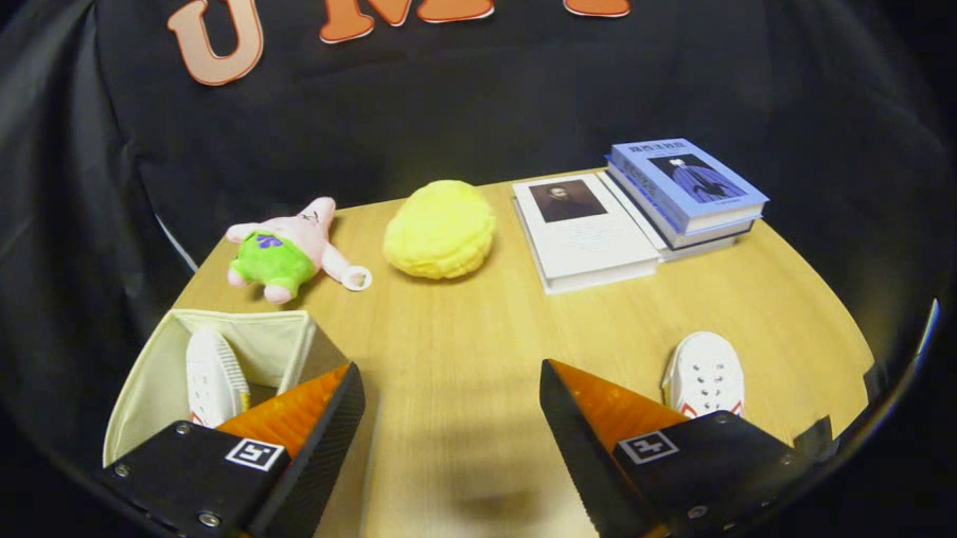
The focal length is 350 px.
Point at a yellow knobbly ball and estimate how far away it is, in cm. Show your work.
Pixel: (440, 230)
Edges: (387, 225), (496, 234)
Size in the image = sqrt((496 - 387)^2 + (234 - 225)^2) = 109 px
Physical size: about 14.2 cm
Depth = focal length * physical size / size in the image = 350 * 14.2 / 109 = 45.6 cm
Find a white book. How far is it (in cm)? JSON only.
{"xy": [583, 231], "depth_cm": 46.0}
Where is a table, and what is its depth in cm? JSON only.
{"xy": [450, 328], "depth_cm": 39.3}
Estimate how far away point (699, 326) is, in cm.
31.3
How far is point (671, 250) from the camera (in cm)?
39.8
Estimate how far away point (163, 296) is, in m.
0.797
